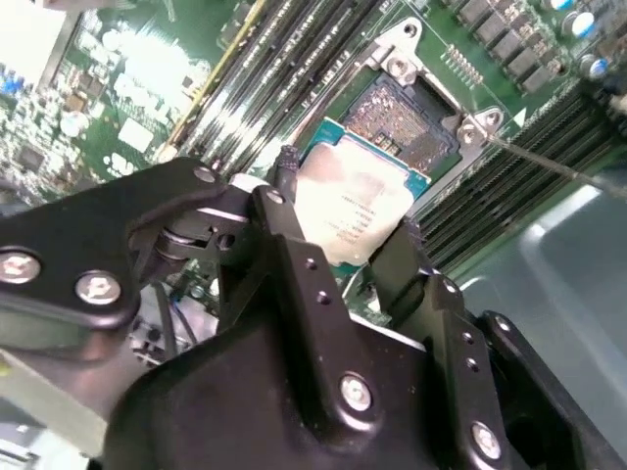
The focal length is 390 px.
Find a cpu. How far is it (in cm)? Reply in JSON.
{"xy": [355, 201], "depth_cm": 14.1}
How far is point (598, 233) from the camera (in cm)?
17.8
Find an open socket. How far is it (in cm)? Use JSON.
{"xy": [407, 117], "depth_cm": 17.5}
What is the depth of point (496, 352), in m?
0.10
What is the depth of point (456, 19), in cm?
15.6
